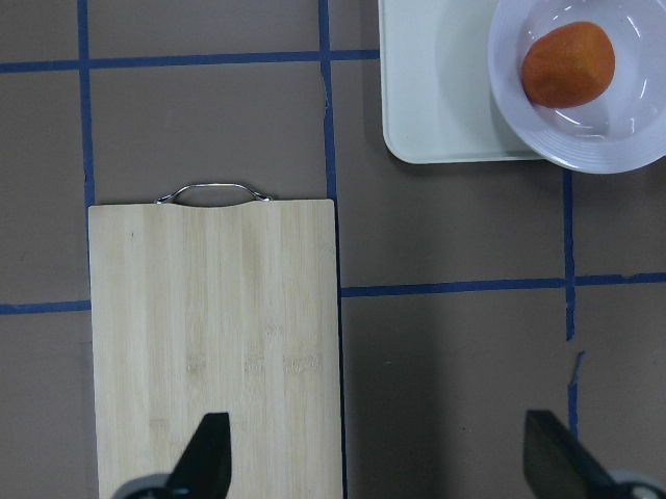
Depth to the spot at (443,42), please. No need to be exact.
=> About 0.48 metres
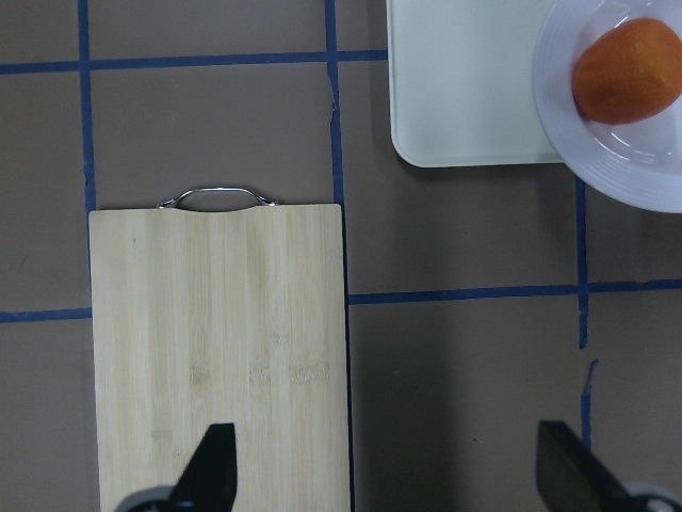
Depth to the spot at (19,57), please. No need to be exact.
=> About 0.47 metres
